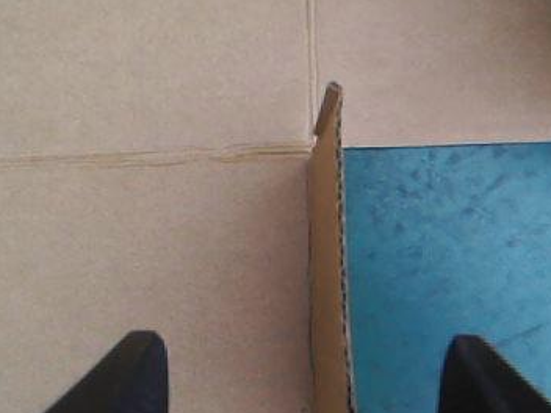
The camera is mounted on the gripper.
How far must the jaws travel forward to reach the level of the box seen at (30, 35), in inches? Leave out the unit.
6.0
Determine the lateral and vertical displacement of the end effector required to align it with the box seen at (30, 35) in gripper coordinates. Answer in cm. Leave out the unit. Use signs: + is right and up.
(-8.8, 3.0)
